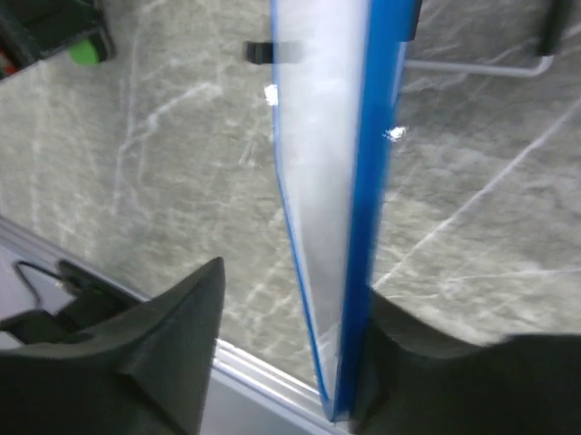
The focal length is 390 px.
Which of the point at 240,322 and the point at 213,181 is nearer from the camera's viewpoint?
the point at 213,181

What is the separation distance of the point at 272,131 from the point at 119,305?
1.307 ft

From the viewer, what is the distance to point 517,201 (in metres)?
0.245

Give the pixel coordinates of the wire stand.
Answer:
(479, 69)

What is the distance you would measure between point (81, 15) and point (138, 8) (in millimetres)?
43

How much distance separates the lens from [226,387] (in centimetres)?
54.8

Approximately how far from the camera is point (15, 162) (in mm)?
528

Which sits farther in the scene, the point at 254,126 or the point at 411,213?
the point at 254,126

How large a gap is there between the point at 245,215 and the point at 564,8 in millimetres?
271

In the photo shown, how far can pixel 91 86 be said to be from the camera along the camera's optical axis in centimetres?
38.1

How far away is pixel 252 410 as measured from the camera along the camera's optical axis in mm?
549

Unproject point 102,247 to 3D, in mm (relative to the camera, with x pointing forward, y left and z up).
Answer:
(526, 258, -41)

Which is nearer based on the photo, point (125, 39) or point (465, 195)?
point (465, 195)

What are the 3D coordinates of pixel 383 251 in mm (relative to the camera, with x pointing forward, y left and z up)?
(312, -75, -27)

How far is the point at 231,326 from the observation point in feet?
1.541

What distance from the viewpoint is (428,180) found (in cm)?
26.6

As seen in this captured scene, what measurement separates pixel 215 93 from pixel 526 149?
229 mm

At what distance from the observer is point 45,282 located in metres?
0.690
